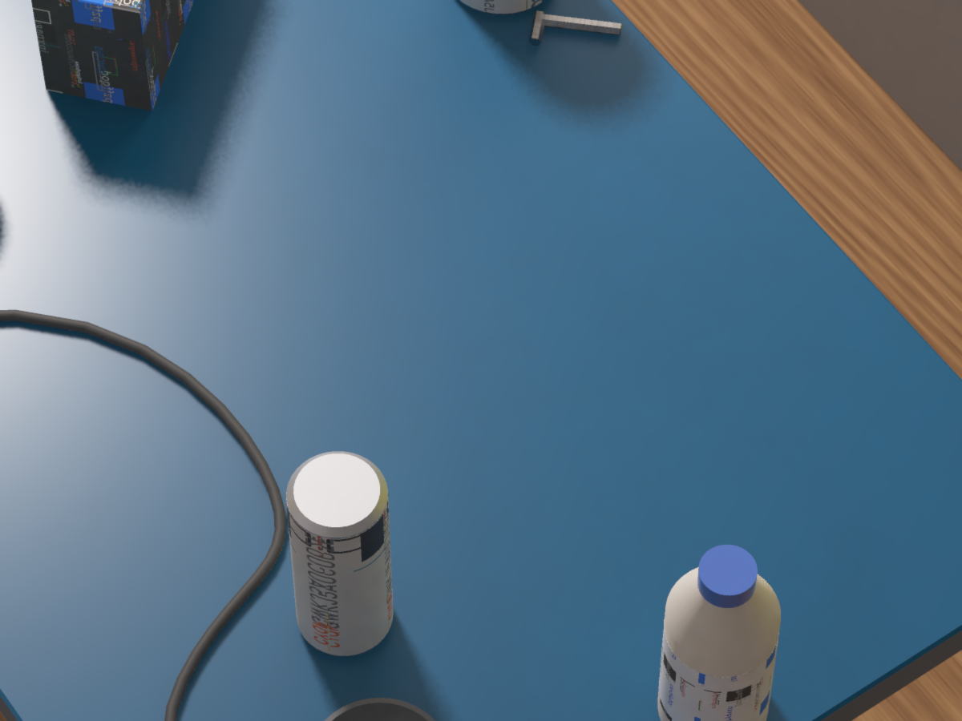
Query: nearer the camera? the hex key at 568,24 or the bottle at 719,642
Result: The bottle
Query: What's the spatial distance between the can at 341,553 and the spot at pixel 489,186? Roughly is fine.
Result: 1 foot
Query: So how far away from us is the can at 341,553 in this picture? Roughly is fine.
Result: 6 feet
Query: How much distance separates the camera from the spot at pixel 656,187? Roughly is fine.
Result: 7 feet
